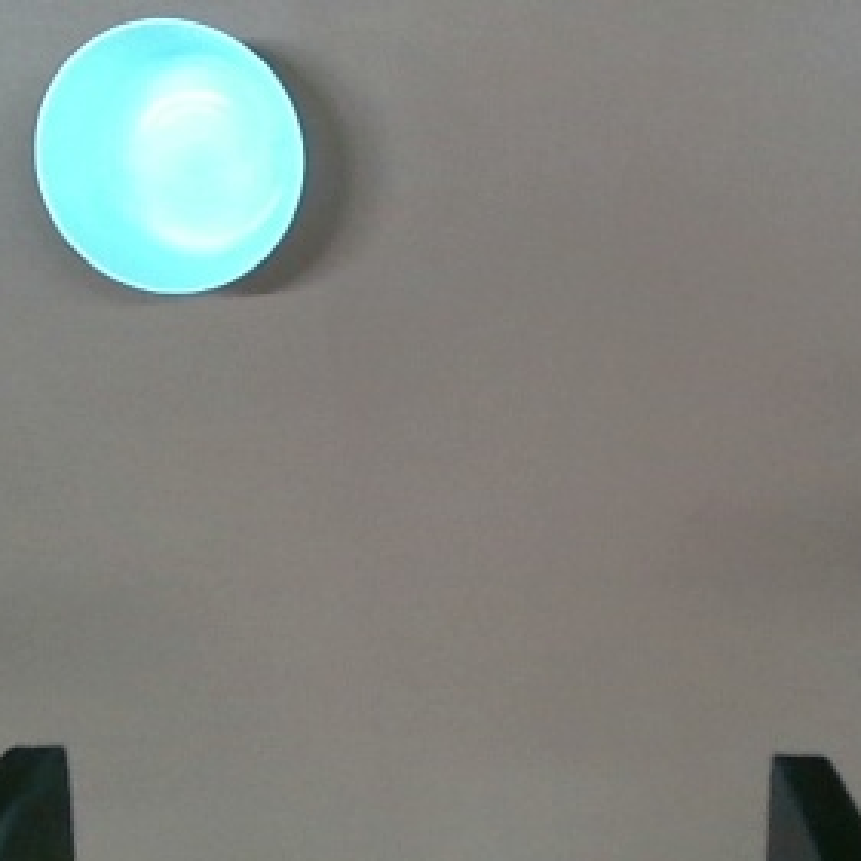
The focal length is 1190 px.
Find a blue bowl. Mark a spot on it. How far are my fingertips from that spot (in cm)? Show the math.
Where the fingertips would meet: pixel (432, 779), depth ≈ 16.4 cm
Blue bowl: pixel (166, 136), depth ≈ 55.5 cm
Ahead = object depth - fingertip depth = 55.5 - 16.4 = 39.1 cm
Right of the fingertips ≈ -15.0 cm
Down from the fingertips ≈ -15.9 cm
Straight-line distance = √(ahead² + right² + down²) = √(39.1² + (-15.0)² + (-15.9)²) = 44.8 cm
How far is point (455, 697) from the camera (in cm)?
60.7
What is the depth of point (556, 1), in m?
0.54
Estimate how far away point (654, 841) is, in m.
0.62
